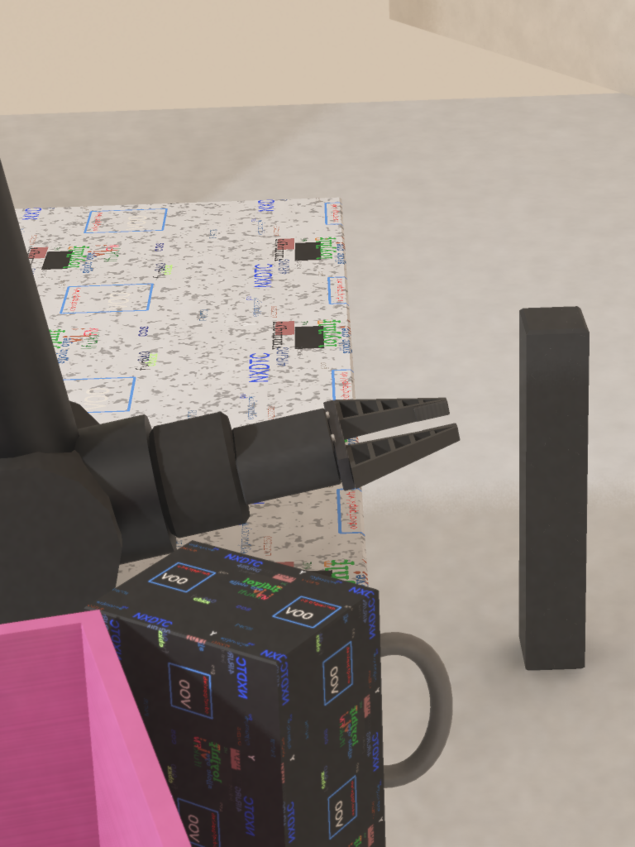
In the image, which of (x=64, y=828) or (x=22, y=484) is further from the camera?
(x=22, y=484)

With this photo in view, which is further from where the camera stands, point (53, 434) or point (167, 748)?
point (53, 434)

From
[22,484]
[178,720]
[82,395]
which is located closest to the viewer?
[178,720]

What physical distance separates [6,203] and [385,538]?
75.72 inches

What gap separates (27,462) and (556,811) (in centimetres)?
135.9

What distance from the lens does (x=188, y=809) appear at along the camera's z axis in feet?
2.647

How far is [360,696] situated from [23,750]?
4.93 inches

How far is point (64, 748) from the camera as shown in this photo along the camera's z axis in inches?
31.38

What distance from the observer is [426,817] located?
229.9 cm

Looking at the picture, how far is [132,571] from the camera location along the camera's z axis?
120.5cm

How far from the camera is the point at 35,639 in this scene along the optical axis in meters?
0.778

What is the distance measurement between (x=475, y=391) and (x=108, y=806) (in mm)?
2675

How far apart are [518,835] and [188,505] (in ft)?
4.137

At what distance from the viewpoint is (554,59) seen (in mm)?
5371

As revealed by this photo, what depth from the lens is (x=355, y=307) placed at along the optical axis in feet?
12.496

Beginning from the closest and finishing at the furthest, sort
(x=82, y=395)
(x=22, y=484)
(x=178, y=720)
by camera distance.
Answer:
(x=178, y=720) → (x=22, y=484) → (x=82, y=395)

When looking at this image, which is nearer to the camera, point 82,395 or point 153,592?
point 153,592

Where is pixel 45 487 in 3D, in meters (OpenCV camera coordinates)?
(-0.131, 0.031, 1.058)

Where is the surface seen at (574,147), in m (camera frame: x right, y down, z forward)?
(0.555, -0.596, 4.725)

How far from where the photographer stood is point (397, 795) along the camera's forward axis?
2342 mm

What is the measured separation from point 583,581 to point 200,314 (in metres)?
1.053

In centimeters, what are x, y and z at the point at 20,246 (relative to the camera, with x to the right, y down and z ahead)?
(-14.3, -8.5, 105.5)

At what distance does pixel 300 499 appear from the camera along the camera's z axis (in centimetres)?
128.7
